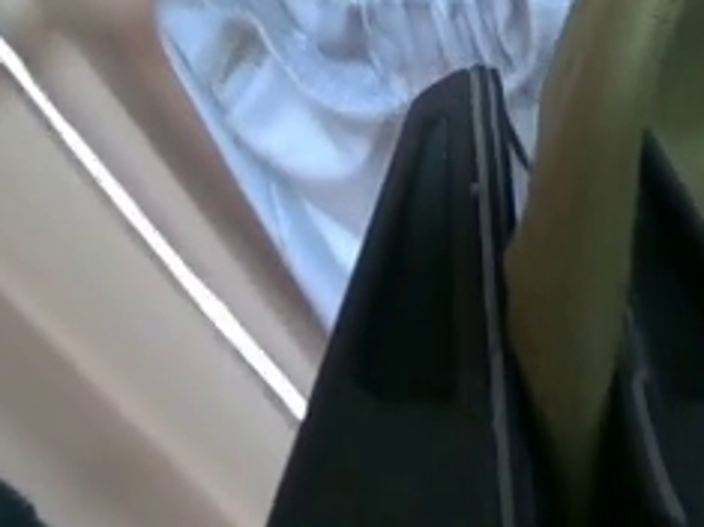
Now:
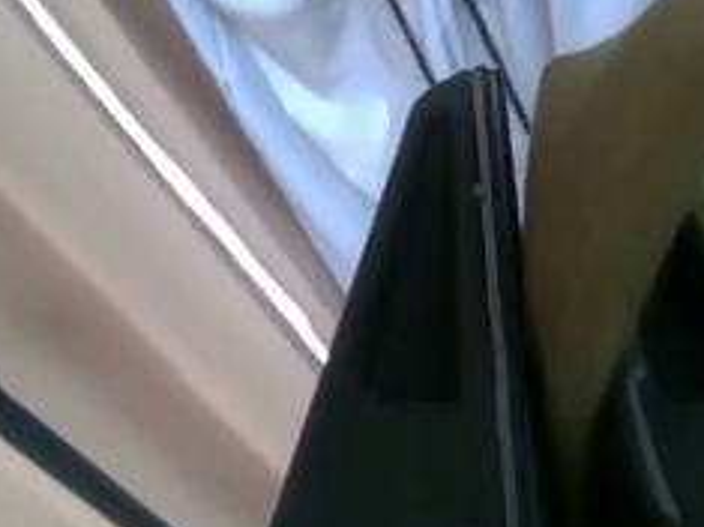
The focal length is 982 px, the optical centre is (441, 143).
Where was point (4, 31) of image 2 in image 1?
[75, 200]
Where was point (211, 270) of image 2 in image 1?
[262, 418]
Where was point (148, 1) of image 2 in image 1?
[208, 165]
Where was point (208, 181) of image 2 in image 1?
[261, 331]
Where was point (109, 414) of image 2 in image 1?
out of view
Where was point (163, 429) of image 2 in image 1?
out of view
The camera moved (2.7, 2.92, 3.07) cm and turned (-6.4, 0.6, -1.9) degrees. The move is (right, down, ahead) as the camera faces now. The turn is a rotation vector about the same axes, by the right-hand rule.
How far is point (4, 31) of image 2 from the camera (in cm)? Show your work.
Same point in image 1: (75, 200)
Lens distortion: small
Without the rotation = (75, 200) rotated by (6.4, -0.6, 1.9) degrees = (63, 78)
Shift in x = 63 - 4 = 59 px
Pixels from centre = 63 - 441 = -378 px
Depth = (focal length * move right - pixels from centre * move ahead) / shift = (982 * 2.7 - (-378) * 3.07) / 59 = (2651.4 - (-1160.46)) / 59 = 3811.86 / 59 = 64.6 cm
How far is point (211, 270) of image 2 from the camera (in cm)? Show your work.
Same point in image 1: (262, 418)
Lens distortion: small
Without the rotation = (262, 418) rotated by (6.4, -0.6, 1.9) degrees = (249, 297)
Shift in x = 249 - 211 = 38 px
Pixels from centre = 249 - 441 = -192 px
Depth = (focal length * move right - pixels from centre * move ahead) / shift = (982 * 2.7 - (-192) * 3.07) / 38 = (2651.4 - (-589.44)) / 38 = 3240.84 / 38 = 85.3 cm
